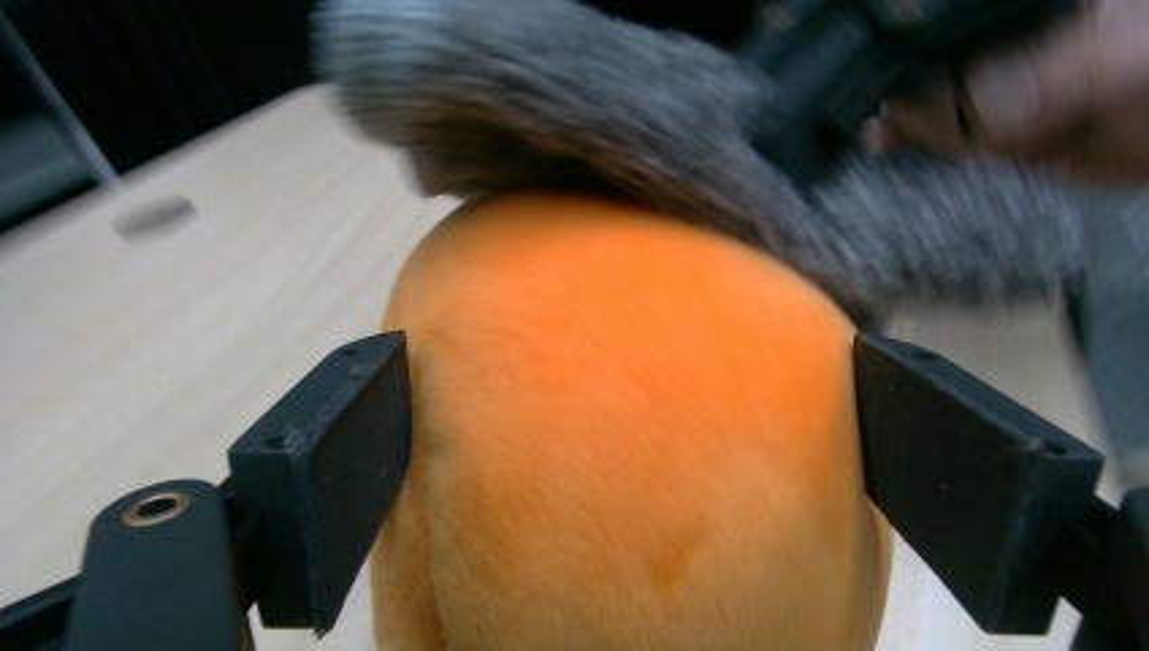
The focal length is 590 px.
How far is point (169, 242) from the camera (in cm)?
37.0
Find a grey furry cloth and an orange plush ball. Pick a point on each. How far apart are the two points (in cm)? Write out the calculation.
Grey furry cloth: at (529, 93), depth: about 9.0 cm
Orange plush ball: at (635, 511), depth: about 8.9 cm
Difference in the image plane: about 6.6 cm
Depth difference = 9.0 - 8.9 = 0.1 cm
Distance = sqrt(difference in the image plane^2 + depth difference^2) = sqrt(6.6^2 + 0.1^2) = 6.6 cm
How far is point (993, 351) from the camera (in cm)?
22.8
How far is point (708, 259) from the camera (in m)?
0.104
